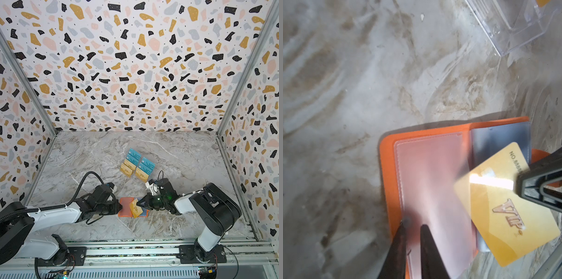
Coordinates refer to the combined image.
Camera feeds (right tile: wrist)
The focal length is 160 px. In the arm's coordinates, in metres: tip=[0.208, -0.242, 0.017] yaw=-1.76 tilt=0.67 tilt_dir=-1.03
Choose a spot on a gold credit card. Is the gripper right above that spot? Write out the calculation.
Gold credit card: at (507, 212)
Going straight down, the gripper lands at: (409, 235)
Gap right in the image ≈ 0.076 m
Gap up in the image ≈ 0.003 m
Image right, in the arm's axes = (cos(yaw), sin(yaw)) = (cos(-1.76), sin(-1.76)) = (-0.188, -0.982)
Image up, in the arm's axes = (-sin(yaw), cos(yaw)) = (0.982, -0.188)
Move = gap right · image right + gap up · image up = 0.076 · (-0.188, -0.982) + 0.003 · (0.982, -0.188) = (-0.011, -0.075) m
New position = tip + move = (0.208, -0.242) + (-0.011, -0.075) = (0.197, -0.317) m
Length of the move = √((-0.011)² + (-0.075)²) = 0.076 m
Lined up (within 0.02 m)? 0.076 ≥ 0.02, so no
